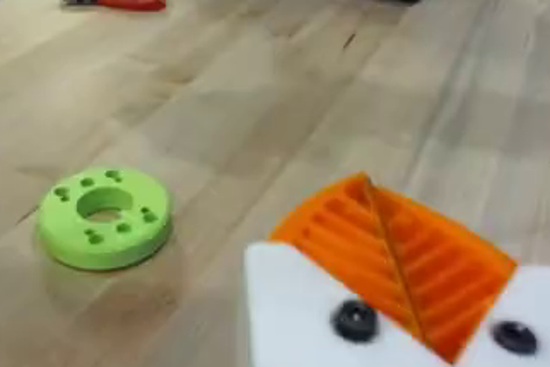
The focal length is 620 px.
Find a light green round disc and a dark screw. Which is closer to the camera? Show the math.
Light green round disc: pixel (105, 209), depth ≈ 43.9 cm
Dark screw: pixel (514, 335), depth ≈ 10.8 cm
Depths: 10.8 < 43.9
Answer: dark screw
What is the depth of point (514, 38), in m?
0.697
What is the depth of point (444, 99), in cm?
58.0
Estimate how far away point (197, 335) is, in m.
0.358
